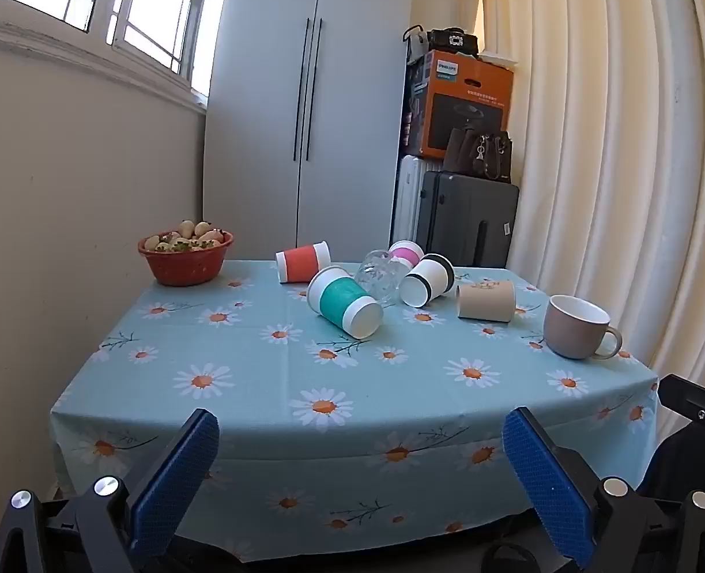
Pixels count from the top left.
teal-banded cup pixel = 345,301
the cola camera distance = not found
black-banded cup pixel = 426,280
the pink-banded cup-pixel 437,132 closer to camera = the pink-banded cup
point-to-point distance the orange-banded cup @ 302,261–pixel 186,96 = 124.9 centimeters
